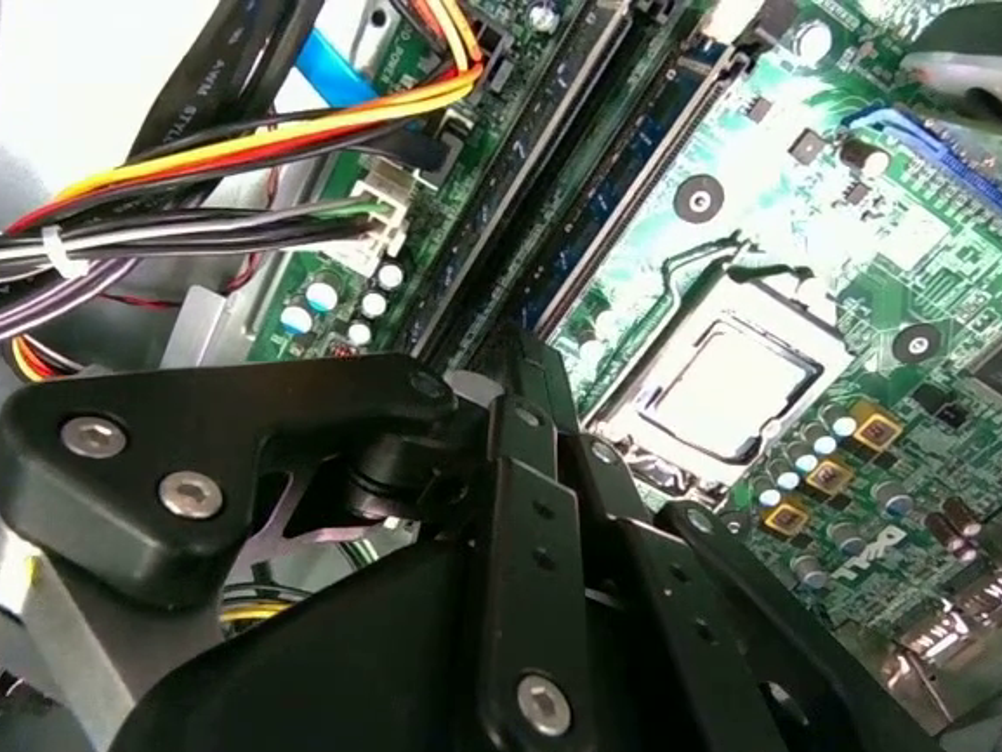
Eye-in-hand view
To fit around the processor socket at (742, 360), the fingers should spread 5.5 centimeters.
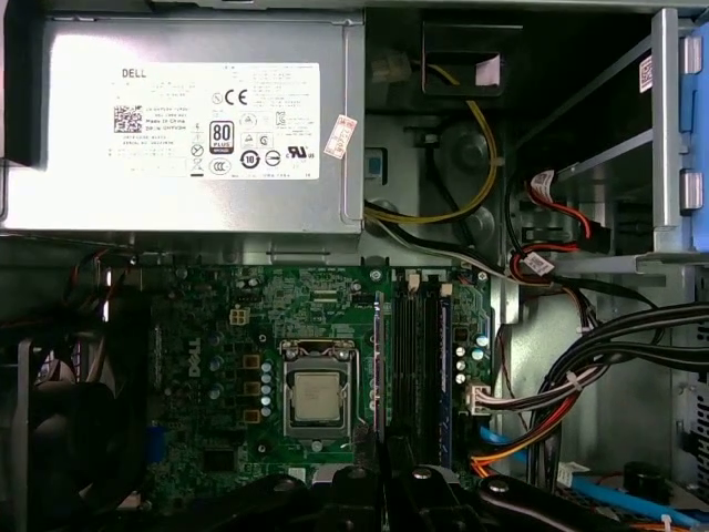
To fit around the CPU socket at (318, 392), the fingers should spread 4.6 centimeters.
